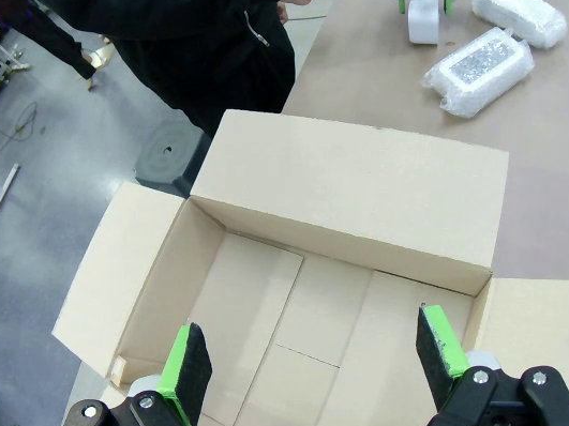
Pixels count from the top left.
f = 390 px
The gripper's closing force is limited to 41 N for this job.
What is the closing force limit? 41 N
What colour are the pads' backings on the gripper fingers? Bright green
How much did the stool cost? Can't tell from the photo
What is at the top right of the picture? There are packages wrapped in bubble wrap on the table.
Tell me if the surface at (9,267) is farther away than the open box near (347,183). (Y/N) Y
